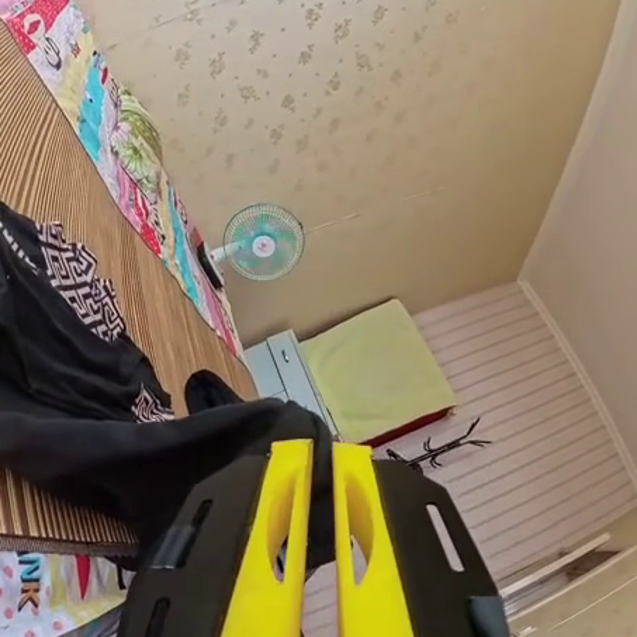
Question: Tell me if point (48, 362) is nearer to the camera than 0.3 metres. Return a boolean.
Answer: false

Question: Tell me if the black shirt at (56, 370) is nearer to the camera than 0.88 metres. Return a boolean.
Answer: true

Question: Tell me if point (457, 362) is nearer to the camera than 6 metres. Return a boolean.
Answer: true

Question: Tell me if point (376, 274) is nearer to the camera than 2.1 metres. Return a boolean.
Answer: false

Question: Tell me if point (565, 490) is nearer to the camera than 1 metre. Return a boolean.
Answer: false

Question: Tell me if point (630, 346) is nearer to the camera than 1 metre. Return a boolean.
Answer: false

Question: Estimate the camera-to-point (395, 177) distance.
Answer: about 2.47 metres

